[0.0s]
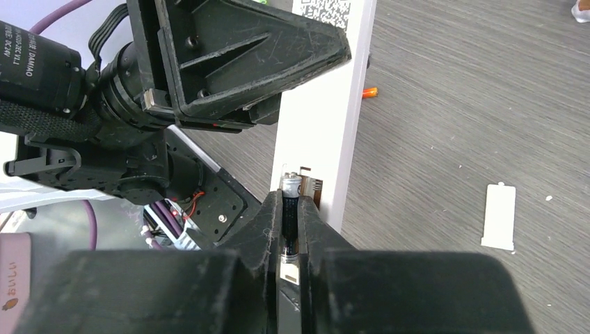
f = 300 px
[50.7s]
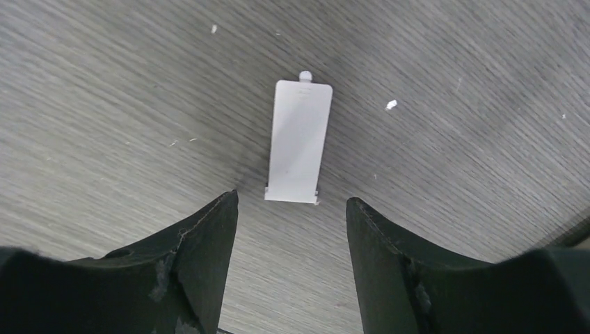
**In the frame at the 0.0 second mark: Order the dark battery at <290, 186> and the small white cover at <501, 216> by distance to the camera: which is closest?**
The dark battery.

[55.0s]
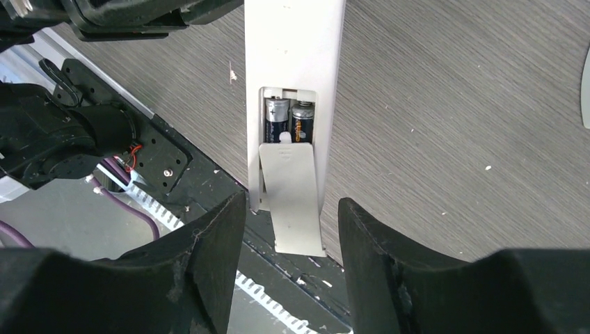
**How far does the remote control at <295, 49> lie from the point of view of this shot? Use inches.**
About 4.4 inches.

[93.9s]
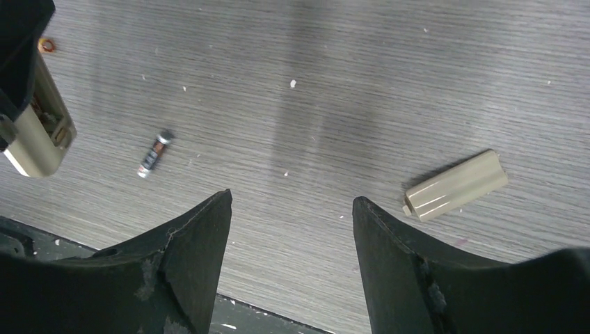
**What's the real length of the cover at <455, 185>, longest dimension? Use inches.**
About 2.4 inches.

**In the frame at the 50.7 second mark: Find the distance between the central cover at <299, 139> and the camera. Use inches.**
About 5.4 inches.

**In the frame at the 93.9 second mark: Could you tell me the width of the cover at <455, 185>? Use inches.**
About 1.0 inches.

